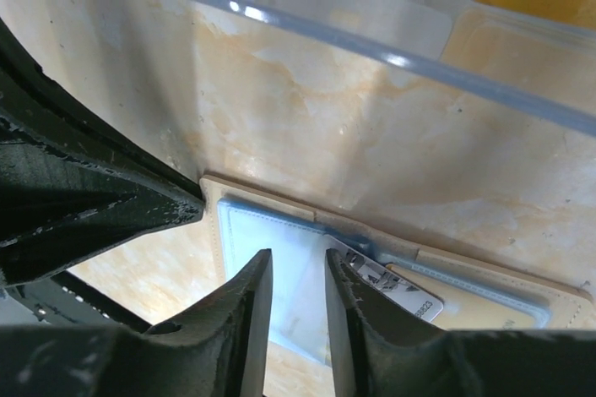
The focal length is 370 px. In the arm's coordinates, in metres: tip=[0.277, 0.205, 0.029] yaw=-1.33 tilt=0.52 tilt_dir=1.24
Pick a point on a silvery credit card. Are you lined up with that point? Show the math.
Silvery credit card: pixel (406, 295)
Where the gripper would land: (310, 239)
Gap right in the picture ≈ 0.043 m
Gap up in the picture ≈ -0.013 m
Picture right, in the arm's axes = (cos(yaw), sin(yaw)) = (cos(-1.33), sin(-1.33)) = (0.238, -0.971)
Picture up, in the arm's axes = (-sin(yaw), cos(yaw)) = (0.971, 0.238)
Move = gap right × picture right + gap up × picture up = 0.043 × (0.238, -0.971) + (-0.013) × (0.971, 0.238) = (-0.002, -0.045) m
New position = tip + move = (0.277, 0.205) + (-0.002, -0.045) = (0.275, 0.160) m
Length of the move = √((-0.002)² + (-0.045)²) = 0.045 m
Lined up (within 0.02 m)? 0.045 ≥ 0.02, so no
